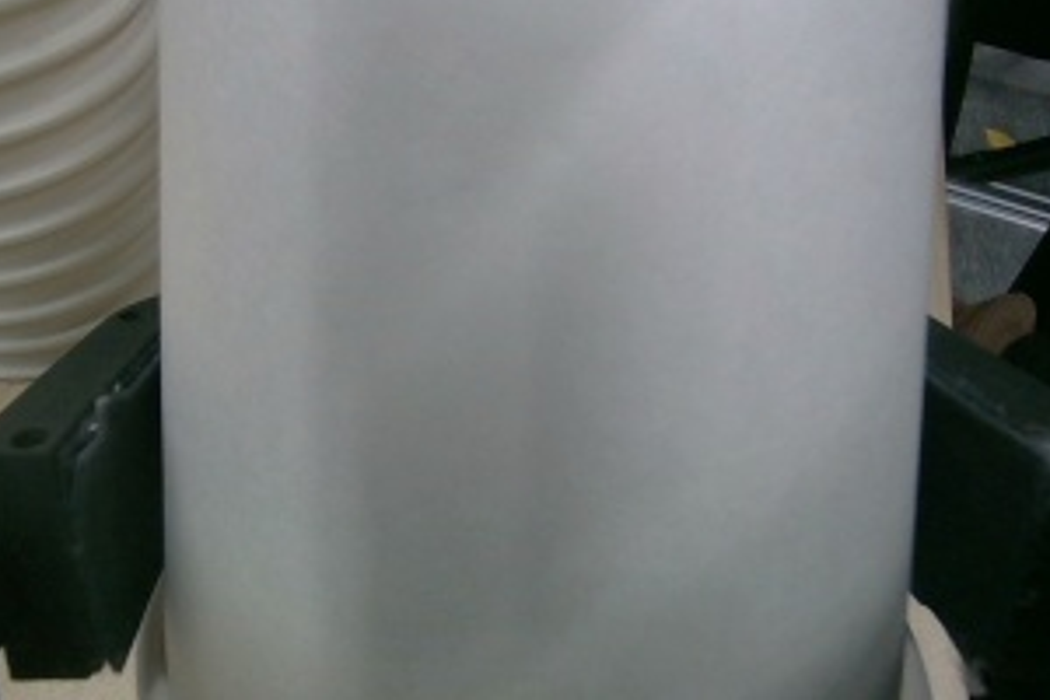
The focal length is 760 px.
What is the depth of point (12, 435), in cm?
6.6
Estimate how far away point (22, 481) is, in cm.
6.4
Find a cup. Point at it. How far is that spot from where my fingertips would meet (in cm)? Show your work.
Where the fingertips would meet: at (503, 323), depth: about 11.2 cm
Cup: at (551, 281), depth: about 5.4 cm
Ahead = object depth - fingertip depth = 5.4 - 11.2 = -5.8 cm
Right of the fingertips: about -0.2 cm
Down from the fingertips: about -0.6 cm
Straight-line distance = sqrt(ahead^2 + right^2 + down^2) = sqrt((-5.8)^2 + (-0.2)^2 + (-0.6)^2) = 5.8 cm
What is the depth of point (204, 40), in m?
0.060
